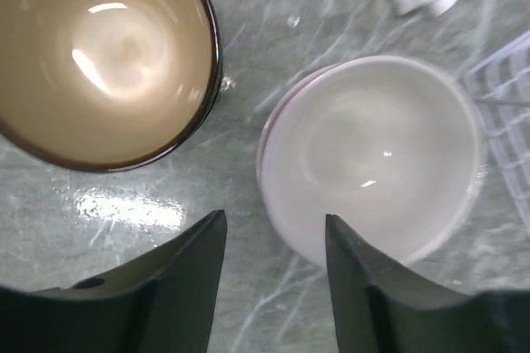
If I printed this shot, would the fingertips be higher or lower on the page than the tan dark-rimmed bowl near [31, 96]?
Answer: lower
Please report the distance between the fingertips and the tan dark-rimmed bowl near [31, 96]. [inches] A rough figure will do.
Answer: 5
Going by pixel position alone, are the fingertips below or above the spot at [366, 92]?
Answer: below
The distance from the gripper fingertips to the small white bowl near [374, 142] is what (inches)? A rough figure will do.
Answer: 4
